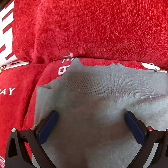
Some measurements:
the surface at <129, 78> vs the surface at <68, 123> depth delta: 36 millimeters
the grey garment at <103, 98> camera depth: 121 millimeters
camera range to the surface at <103, 133>: 91 millimeters
straight-line distance the grey garment at <103, 98> to the surface at <129, 78>: 72 millimeters
range to the surface at <72, 124>: 101 millimeters
estimated depth of the surface at <119, 76>: 144 millimeters
camera-to-surface at <74, 90> distance: 132 millimeters
